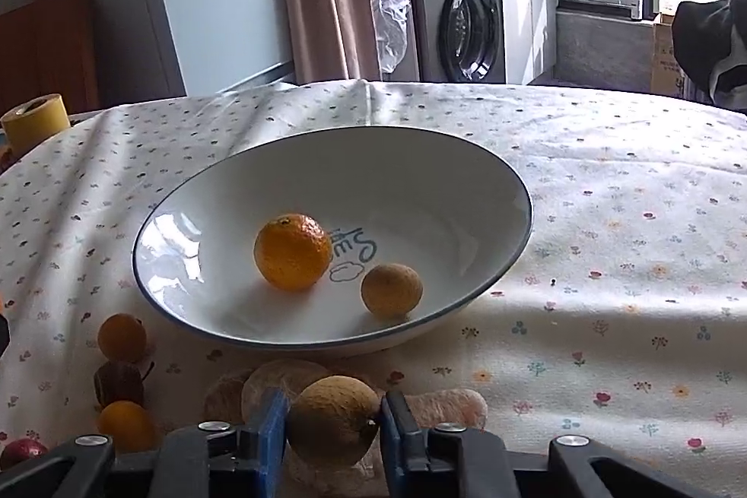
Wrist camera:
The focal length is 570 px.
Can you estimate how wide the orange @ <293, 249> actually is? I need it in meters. 0.038 m
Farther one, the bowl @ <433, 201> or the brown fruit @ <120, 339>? the bowl
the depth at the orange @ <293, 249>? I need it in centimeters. 27.5 cm
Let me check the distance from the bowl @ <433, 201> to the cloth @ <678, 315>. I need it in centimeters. 15.1 cm
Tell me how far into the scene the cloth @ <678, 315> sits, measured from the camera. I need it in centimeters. 22.7 cm
